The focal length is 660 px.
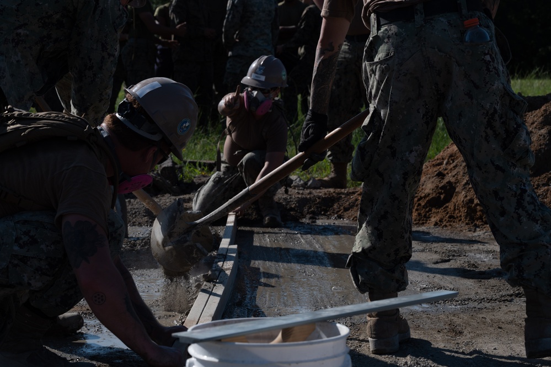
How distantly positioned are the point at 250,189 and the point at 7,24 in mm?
1651

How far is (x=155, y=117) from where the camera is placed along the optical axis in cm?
269

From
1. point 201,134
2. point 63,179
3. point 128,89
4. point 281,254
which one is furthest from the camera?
point 201,134

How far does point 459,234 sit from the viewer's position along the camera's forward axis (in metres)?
6.04

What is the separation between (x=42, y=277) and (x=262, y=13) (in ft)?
23.8

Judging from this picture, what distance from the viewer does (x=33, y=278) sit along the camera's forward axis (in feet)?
8.27

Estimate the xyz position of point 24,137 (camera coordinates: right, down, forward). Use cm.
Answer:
(-92, -17, 241)

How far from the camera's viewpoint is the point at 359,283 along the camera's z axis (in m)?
3.20

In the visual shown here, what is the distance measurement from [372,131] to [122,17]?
6.10 ft

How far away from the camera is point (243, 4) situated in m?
9.09

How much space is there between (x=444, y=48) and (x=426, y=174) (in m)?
4.49

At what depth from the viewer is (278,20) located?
9594 millimetres

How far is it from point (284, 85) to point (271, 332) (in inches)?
171

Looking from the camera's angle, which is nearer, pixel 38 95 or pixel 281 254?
pixel 38 95

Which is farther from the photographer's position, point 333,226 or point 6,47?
point 333,226

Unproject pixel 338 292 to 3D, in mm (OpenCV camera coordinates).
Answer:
(400, 690, 4195)

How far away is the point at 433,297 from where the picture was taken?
1.92 metres

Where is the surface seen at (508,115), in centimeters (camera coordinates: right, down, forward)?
(102, -30, 288)

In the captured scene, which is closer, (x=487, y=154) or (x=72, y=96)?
(x=487, y=154)

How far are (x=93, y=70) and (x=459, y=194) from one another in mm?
3954

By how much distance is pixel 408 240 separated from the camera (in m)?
3.14

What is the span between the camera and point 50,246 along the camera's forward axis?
253 cm

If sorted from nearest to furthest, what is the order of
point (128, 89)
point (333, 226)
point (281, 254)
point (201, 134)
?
point (128, 89) → point (281, 254) → point (333, 226) → point (201, 134)
